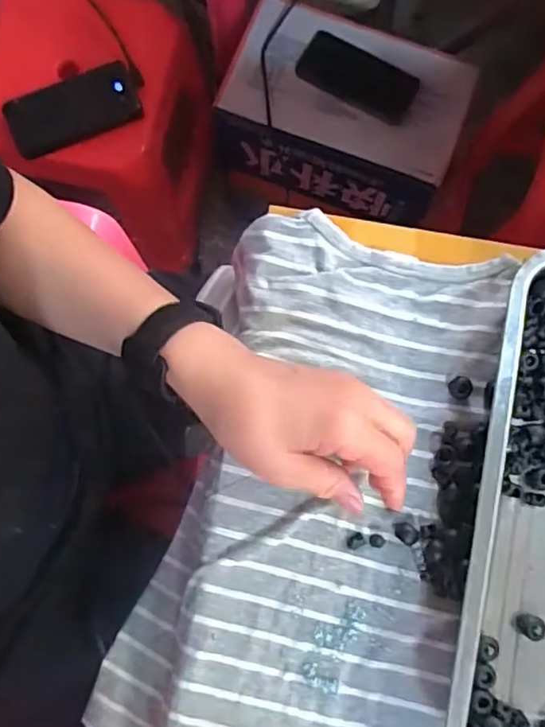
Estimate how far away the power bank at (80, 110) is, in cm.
72.9
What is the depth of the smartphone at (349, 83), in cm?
85.5
